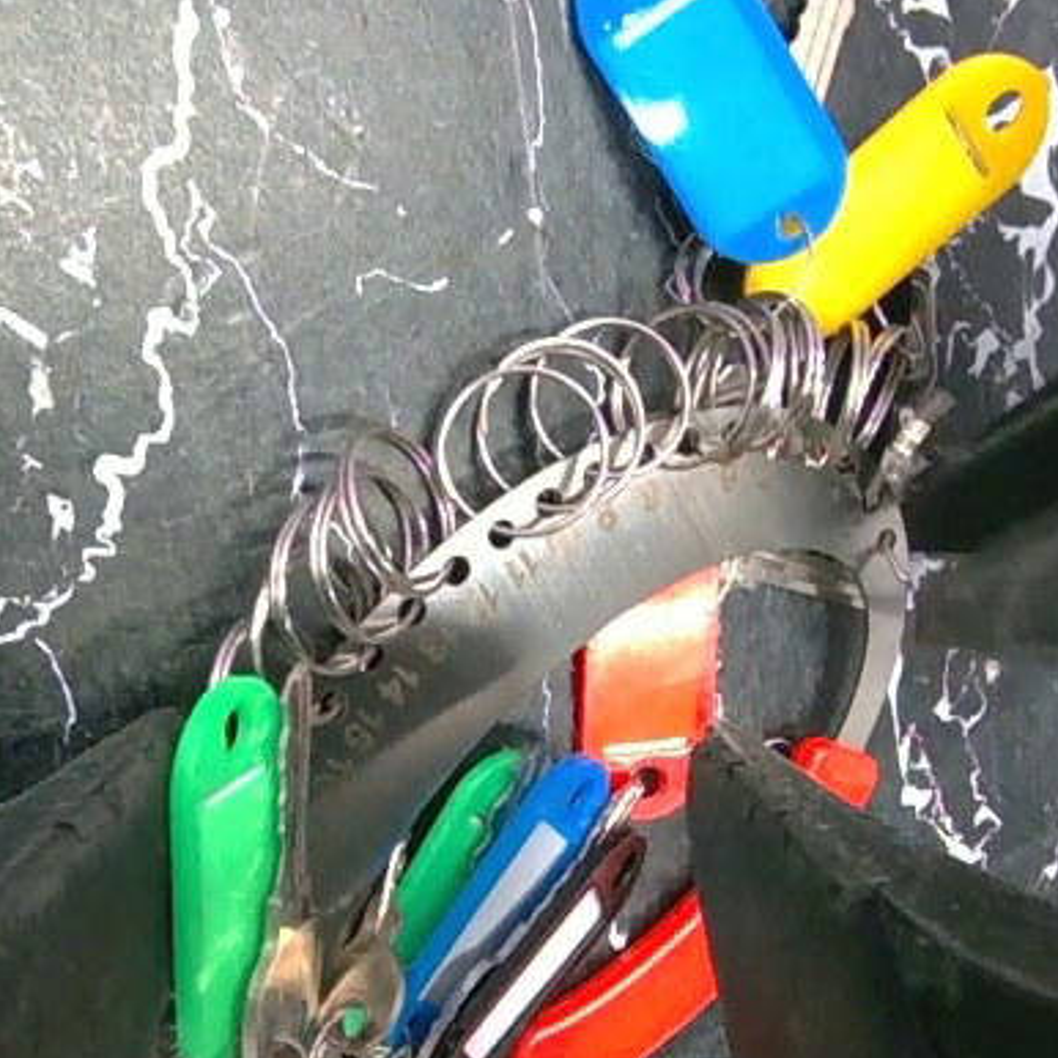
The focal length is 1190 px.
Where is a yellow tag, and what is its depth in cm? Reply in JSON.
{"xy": [941, 160], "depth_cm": 16.4}
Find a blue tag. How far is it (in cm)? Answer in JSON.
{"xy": [675, 23], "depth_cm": 15.5}
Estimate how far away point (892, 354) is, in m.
0.188
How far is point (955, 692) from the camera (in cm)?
21.9
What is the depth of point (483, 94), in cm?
15.5
